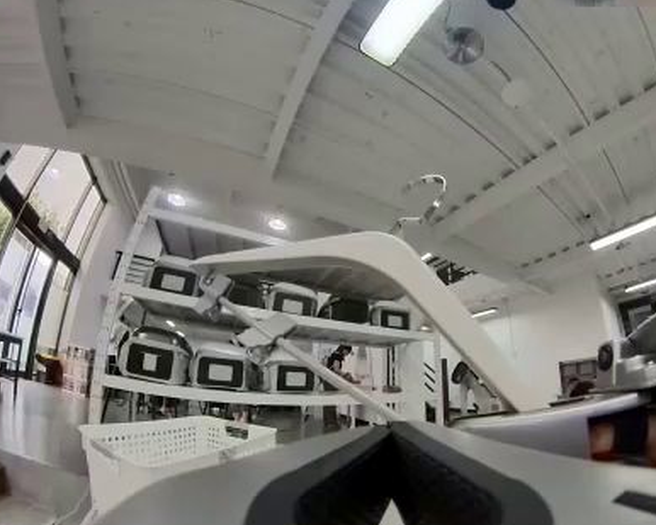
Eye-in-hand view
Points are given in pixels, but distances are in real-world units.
Next, the distance between pixel (311,153) and pixel (211,124). Answer in a sentence.
Answer: The estimated distance from pixel (211,124) to pixel (311,153) is 0.85 m.
Could you estimate how far pixel (571,228) is from the camera? Answer in a sentence.
Answer: Seen from the camera, pixel (571,228) lies at a depth of 2.39 m.
For the log: distance between pixel (157,386) and pixel (500,133)? Answer in a sentence.
Answer: The distance of pixel (157,386) from pixel (500,133) is about 2.67 m.
Is it the case that pixel (311,153) is closer to the camera than pixel (500,133)? Write 1 for yes and 0 for no.
Answer: 0
